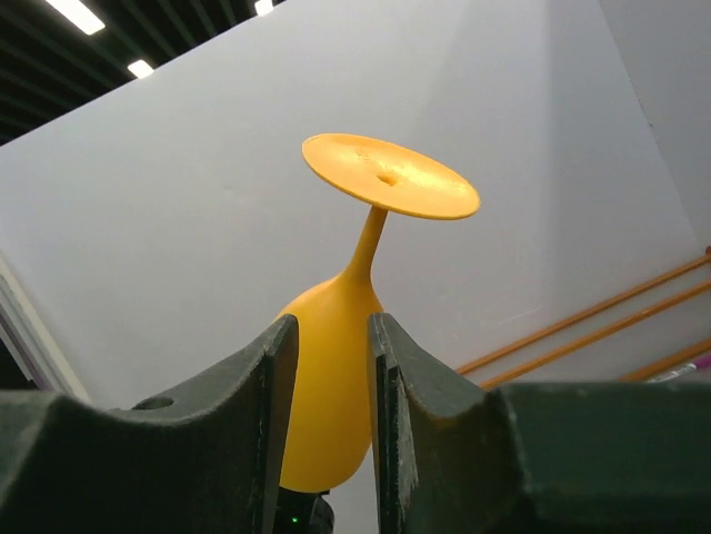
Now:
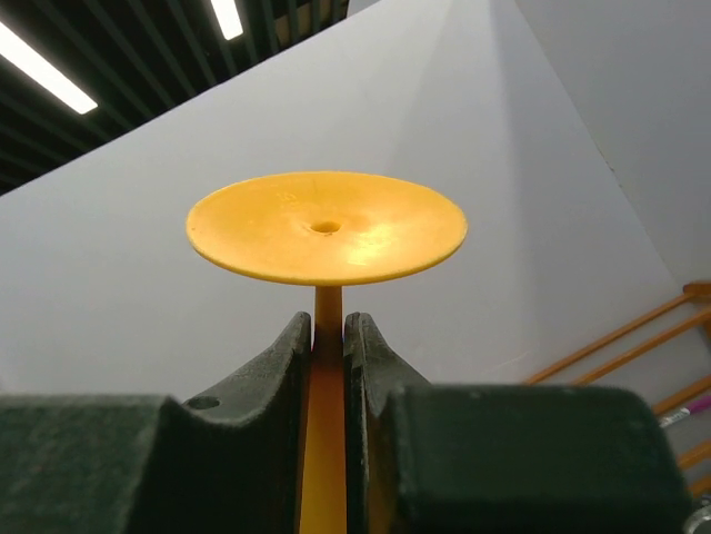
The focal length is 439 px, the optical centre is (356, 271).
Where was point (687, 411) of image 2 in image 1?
[693, 366]
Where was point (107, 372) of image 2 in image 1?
[142, 306]
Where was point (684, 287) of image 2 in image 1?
[707, 248]
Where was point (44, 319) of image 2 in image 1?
[82, 254]
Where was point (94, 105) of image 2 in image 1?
[103, 26]
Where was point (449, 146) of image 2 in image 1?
[485, 93]
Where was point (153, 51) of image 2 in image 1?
out of view
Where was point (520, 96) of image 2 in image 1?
[563, 42]
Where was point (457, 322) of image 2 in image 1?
[479, 272]
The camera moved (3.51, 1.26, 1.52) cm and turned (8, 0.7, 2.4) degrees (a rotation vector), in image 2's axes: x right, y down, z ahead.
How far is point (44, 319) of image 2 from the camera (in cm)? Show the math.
Match in image 1: (82, 254)
Lens distortion: small
Corrected for the turn = (82, 254) rotated by (-8, -0.7, -2.4) degrees = (74, 327)
Disparity in x = 74 − 44 = 30 px
Pixels from centre = 74 − 356 = -282 px
Depth = (focal length × move right − pixels from centre × move ahead) ÷ disparity = (439 × 3.51 − (-282) × 1.52) ÷ 30 = (1540.89 − (-428.64)) ÷ 30 = 1969.53 ÷ 30 = 65.7 cm
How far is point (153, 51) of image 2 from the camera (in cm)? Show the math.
Match in image 1: out of view, so can't triangulate
Estimated depth ≈ 237.5 cm
